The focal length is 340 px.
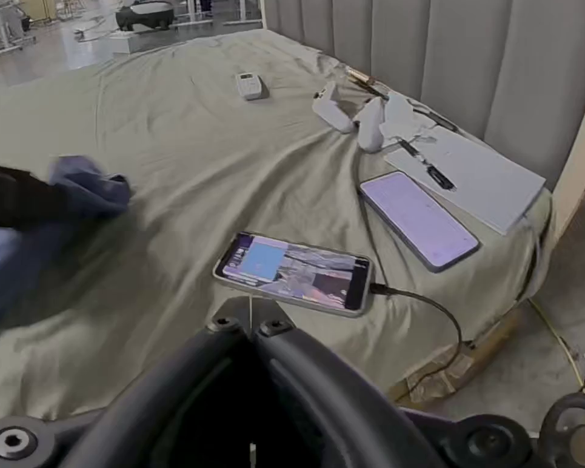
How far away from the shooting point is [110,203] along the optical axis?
1.187ft

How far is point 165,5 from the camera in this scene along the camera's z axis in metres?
3.19

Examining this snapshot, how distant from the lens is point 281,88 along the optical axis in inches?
27.18

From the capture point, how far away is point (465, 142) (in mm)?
507

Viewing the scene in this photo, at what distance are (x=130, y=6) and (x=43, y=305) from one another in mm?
4192

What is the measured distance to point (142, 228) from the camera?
0.39m

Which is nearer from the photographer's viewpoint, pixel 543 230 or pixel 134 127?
pixel 543 230

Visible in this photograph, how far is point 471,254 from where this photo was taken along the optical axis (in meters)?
0.36

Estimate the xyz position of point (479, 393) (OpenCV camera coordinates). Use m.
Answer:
(0.420, 0.378, 0.674)

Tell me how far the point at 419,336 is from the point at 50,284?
1.299ft

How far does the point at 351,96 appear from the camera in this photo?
0.66 metres

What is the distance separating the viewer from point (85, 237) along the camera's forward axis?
37.2 cm

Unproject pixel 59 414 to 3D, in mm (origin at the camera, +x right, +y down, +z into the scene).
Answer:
(-186, 168, 228)

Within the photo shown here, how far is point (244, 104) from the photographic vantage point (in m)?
0.63

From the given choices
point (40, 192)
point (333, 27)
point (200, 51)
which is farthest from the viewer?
point (200, 51)

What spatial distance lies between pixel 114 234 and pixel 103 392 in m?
0.20

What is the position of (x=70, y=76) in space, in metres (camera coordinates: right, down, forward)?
(-0.688, -0.459, 0.831)

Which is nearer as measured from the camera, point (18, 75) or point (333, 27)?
point (333, 27)

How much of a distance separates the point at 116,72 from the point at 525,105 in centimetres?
100.1

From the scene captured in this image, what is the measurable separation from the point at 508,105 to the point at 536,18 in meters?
0.14

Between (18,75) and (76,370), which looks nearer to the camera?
(76,370)

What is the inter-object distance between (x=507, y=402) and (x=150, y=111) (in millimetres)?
1007

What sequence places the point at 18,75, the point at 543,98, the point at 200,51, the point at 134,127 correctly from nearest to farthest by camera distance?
the point at 543,98
the point at 134,127
the point at 200,51
the point at 18,75
